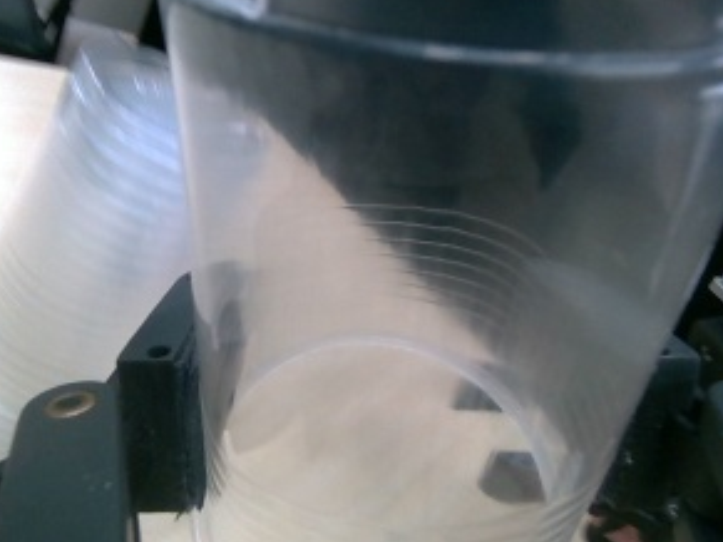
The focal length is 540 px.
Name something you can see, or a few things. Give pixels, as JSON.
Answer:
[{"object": "clear plastic cup", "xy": [426, 292]}]

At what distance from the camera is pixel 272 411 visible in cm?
7.1

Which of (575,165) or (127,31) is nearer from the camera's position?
(575,165)

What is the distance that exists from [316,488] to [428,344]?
1.02 inches

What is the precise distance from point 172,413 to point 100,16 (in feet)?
5.413

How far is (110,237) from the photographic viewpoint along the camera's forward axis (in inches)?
5.04

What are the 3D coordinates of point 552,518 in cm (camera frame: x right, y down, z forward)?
(2.6, 3.4, 7.5)

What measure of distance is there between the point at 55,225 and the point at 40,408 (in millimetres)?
78

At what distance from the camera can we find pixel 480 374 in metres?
0.065

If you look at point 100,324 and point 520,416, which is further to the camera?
point 100,324

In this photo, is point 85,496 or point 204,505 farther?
point 204,505

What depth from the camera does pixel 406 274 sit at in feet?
0.198

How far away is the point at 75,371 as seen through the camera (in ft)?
0.475

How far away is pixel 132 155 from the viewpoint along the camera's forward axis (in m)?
0.120

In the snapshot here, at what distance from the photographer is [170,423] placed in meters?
0.073

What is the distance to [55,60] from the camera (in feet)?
3.383

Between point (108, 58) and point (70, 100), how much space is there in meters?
0.014

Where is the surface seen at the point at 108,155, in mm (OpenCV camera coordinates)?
(-59, -27, 121)
